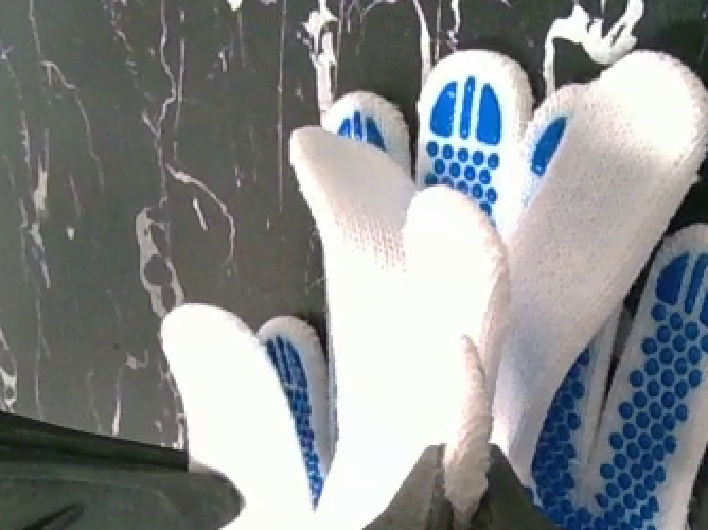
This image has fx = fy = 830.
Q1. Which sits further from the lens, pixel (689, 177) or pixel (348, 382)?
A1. pixel (348, 382)

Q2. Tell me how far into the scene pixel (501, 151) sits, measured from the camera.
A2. about 17.2 centimetres

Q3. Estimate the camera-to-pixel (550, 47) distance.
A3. about 16.6 centimetres

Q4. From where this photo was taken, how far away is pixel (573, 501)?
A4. about 16.3 centimetres

